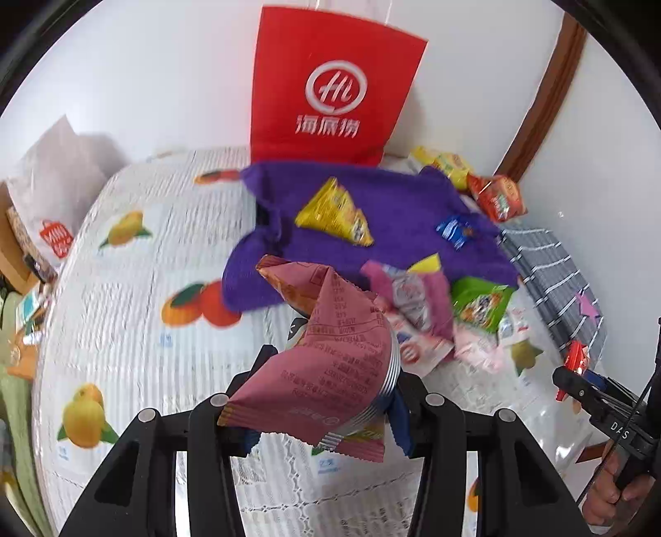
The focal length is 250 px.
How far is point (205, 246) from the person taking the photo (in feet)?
0.859

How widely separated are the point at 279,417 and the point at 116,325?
8.86 inches

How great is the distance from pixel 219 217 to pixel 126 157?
0.331 metres

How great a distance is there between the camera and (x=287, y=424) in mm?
74

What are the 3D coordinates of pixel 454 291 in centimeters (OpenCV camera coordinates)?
(13.9, 0.5, 25.1)

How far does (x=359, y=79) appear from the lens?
261 millimetres

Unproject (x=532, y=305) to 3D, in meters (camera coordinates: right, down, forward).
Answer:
(0.328, 0.029, 0.305)

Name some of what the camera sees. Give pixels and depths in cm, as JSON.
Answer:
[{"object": "fruit-print tablecloth", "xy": [124, 322], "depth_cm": 19.0}, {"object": "dusty-pink snack packet", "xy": [331, 355], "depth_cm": 7.7}, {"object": "yellow packet", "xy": [335, 213], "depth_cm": 27.1}, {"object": "purple towel", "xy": [393, 231], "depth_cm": 32.5}, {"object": "small blue packet", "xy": [455, 231], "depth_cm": 33.4}]

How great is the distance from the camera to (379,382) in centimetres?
7.8

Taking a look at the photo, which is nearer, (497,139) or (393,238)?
(393,238)

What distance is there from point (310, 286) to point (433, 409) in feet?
0.213

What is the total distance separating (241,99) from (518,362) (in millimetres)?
590

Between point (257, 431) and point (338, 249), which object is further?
point (338, 249)

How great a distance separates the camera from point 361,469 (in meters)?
0.157

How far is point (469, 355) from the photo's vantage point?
0.221 m

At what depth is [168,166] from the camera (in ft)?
1.158

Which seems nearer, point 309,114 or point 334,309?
point 334,309

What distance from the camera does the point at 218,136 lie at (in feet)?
1.288
